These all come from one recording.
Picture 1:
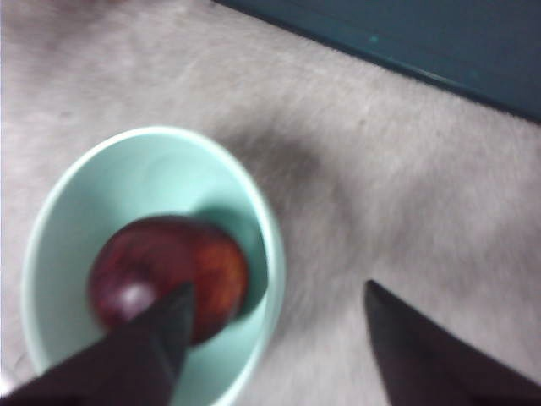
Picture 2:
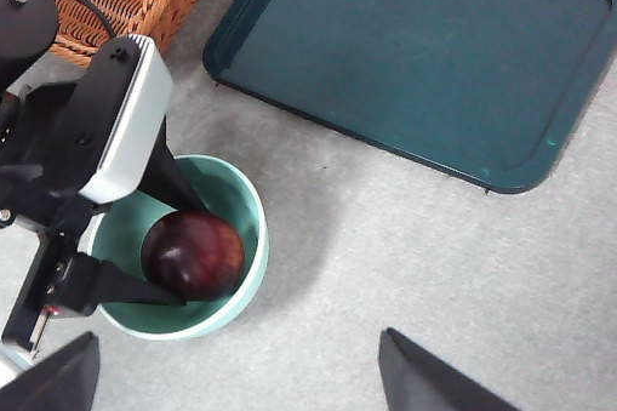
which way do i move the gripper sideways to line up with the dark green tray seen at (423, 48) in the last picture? right
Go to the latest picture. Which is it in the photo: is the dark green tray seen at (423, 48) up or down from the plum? up
